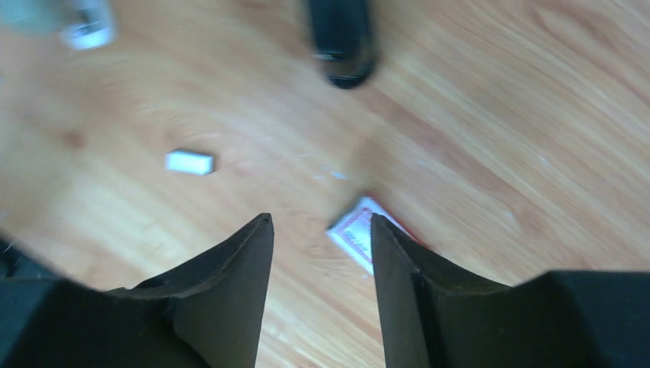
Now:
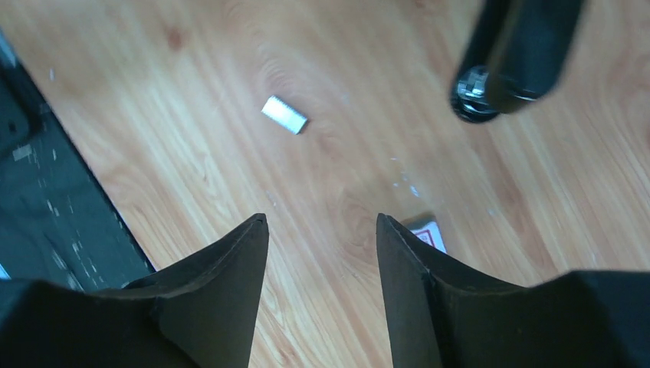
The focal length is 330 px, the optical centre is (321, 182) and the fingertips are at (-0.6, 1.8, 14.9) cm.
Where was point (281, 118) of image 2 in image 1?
[188, 166]
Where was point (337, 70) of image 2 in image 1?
[215, 100]
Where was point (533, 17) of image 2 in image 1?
out of view
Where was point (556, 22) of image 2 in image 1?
out of view
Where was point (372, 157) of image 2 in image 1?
[286, 162]
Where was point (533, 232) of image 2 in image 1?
[472, 163]
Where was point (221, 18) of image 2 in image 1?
[102, 103]
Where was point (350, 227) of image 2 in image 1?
[300, 233]
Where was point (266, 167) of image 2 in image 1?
[203, 213]
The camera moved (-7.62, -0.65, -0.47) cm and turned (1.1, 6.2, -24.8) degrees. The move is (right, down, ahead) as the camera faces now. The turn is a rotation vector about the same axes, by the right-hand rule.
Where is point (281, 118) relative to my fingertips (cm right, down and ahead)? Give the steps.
In image 1: (188, 166)
Lens distortion: small
Corrected for the turn = (188, 166) rotated by (-1.1, -6.2, 24.8) degrees = (165, 107)
Shift in x = 165 − 281 = -116 px
Pixels from centre = 165 − 321 = -156 px
Depth = (focal length × move right − pixels from centre × move ahead) ÷ shift = (330 × (-7.62) − (-156) × (-0.47)) ÷ (-116) = (-2514.6 − 73.32) ÷ (-116) = -2587.92 ÷ (-116) = 22.3 cm
Right of the camera = (x − centre x) × depth ÷ focal length = (281 − 321) × 22.3 ÷ 330 = -2.7 cm
Down from the camera = (y − centre y) × depth ÷ focal length = (118 − 182) × 22.3 ÷ 330 = -4.3 cm
From the fingertips = (right, down, depth) − fingertips = (-2.7, -4.3, 22.3) − (-0.6, 1.8, 14.9) = (-2.1, -6.1, 7.4) cm
Between the fingers? no
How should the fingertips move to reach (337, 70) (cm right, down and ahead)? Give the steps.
In image 1: (215, 100)
Lens distortion: small
Corrected for the turn = (215, 100) rotated by (-1.1, -6.2, 24.8) degrees = (221, 58)
Shift in x = 221 − 337 = -116 px
Pixels from centre = 221 − 321 = -100 px
Depth = (focal length × move right − pixels from centre × move ahead) ÷ shift = (330 × (-7.62) − (-100) × (-0.47)) ÷ (-116) = (-2514.6 − 47) ÷ (-116) = -2561.6 ÷ (-116) = 22.1 cm
Right of the camera = (x − centre x) × depth ÷ focal length = (337 − 321) × 22.1 ÷ 330 = 1.1 cm
Down from the camera = (y − centre y) × depth ÷ focal length = (70 − 182) × 22.1 ÷ 330 = -7.5 cm
From the fingertips = (right, down, depth) − fingertips = (1.1, -7.5, 22.1) − (-0.6, 1.8, 14.9) = (1.7, -9.3, 7.2) cm
Between the fingers? no
